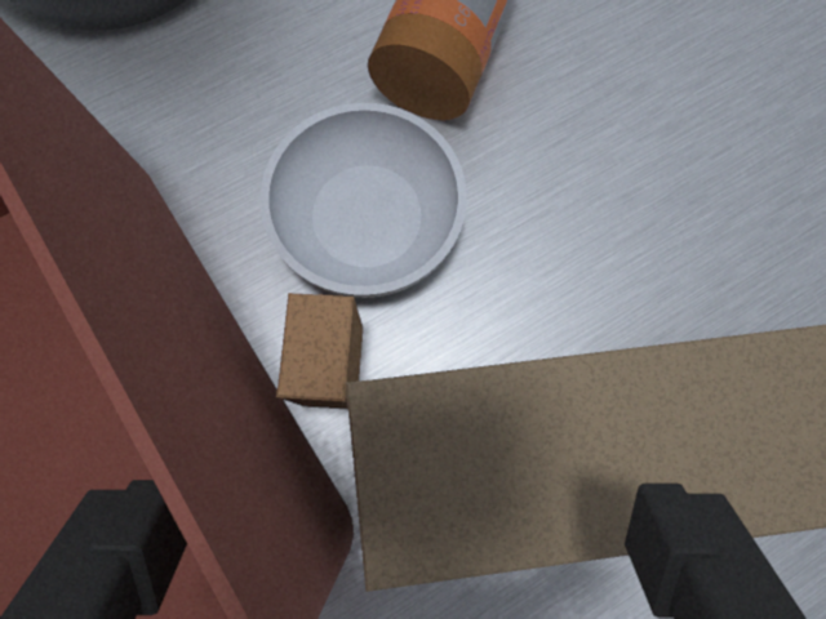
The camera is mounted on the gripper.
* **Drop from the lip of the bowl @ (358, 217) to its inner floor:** 2 cm
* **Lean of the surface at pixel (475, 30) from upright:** 45 deg
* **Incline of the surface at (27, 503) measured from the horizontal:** 0 deg
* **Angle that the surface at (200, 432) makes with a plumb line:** 0 deg
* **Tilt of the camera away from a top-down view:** 13 deg
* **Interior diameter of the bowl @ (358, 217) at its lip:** 7 cm
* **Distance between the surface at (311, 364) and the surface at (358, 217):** 9 cm
